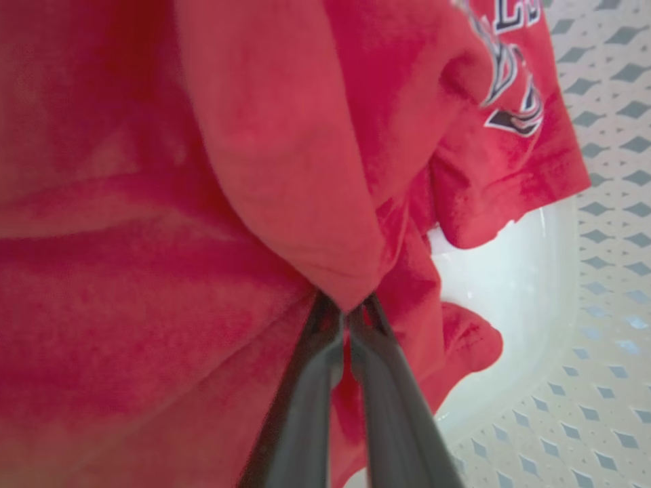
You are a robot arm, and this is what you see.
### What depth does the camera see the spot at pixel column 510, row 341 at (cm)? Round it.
15 cm.

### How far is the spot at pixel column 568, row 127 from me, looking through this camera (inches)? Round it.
5 in.

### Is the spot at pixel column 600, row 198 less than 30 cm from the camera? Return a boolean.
True

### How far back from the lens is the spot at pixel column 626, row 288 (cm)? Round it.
12 cm.

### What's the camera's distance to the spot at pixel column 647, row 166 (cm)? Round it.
10 cm.

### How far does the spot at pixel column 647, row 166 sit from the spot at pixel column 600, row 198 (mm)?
20 mm.

